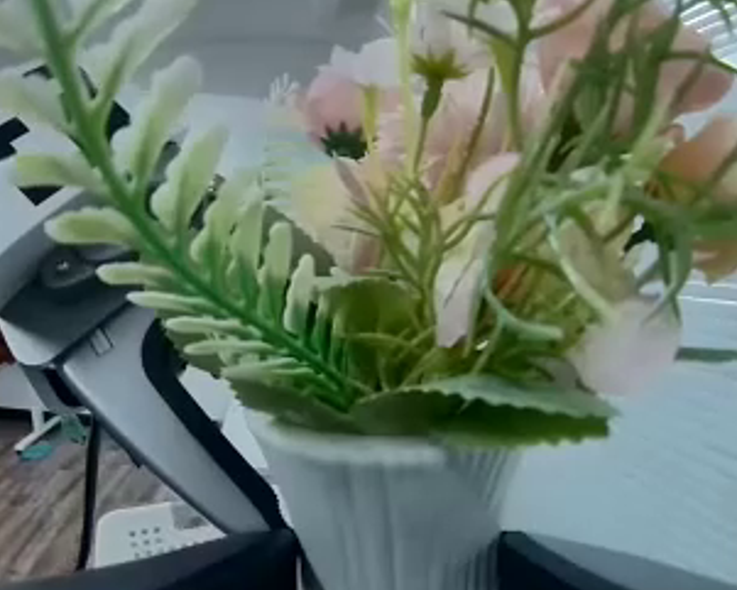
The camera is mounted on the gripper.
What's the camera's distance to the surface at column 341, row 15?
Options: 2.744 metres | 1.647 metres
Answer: 2.744 metres
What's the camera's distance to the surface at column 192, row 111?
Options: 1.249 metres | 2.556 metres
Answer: 2.556 metres
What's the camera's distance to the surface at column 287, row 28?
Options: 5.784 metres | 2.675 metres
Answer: 2.675 metres
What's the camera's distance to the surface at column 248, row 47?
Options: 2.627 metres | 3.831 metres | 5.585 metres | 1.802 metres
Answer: 2.627 metres
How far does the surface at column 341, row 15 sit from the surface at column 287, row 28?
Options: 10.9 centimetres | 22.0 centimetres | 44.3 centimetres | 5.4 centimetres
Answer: 44.3 centimetres
